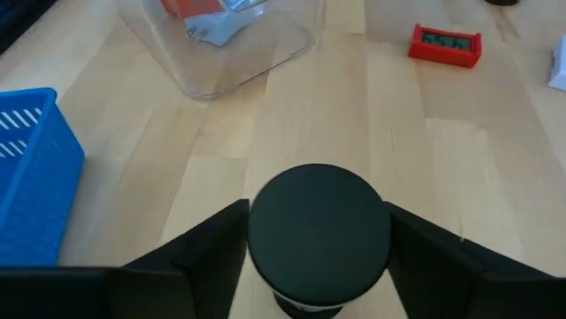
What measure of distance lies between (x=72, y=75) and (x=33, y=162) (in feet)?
0.54

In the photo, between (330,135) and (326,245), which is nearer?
(326,245)

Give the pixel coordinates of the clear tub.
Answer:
[232, 40]

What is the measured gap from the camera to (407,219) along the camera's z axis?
8.7 cm

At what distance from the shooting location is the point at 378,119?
0.24 metres

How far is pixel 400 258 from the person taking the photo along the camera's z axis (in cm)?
8.7

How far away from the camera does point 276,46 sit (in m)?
0.30

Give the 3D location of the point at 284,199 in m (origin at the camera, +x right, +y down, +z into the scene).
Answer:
(0.000, 0.012, 0.093)

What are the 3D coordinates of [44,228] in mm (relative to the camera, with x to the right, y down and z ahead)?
(-144, 39, 170)

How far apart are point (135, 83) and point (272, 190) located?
24.3 cm

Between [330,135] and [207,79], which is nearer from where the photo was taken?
[330,135]

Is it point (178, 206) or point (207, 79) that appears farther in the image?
point (207, 79)

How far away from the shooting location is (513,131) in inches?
9.08

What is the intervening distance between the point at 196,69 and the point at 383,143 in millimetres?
190

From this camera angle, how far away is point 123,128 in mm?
244

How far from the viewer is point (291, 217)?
0.297 feet

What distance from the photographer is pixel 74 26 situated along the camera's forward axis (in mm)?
329

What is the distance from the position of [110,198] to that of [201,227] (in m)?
0.17
